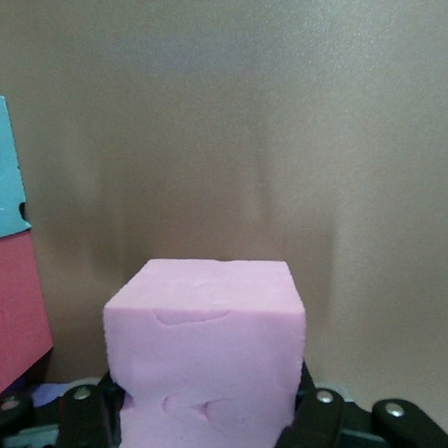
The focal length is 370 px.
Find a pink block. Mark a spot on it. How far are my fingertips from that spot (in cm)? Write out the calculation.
Where the fingertips would meet: pixel (214, 372), depth ≈ 16.4 cm
Pink block: pixel (206, 334), depth ≈ 11.0 cm
Forward = object depth - fingertip depth = 11.0 - 16.4 = -5.4 cm
Right of the fingertips ≈ 0.1 cm
Down from the fingertips ≈ -3.2 cm
Distance = √(forward² + right² + down²) = √((-5.4)² + 0.1² + (-3.2)²) = 6.3 cm
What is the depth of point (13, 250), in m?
0.16
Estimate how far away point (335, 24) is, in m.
0.15
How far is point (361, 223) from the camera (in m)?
0.16
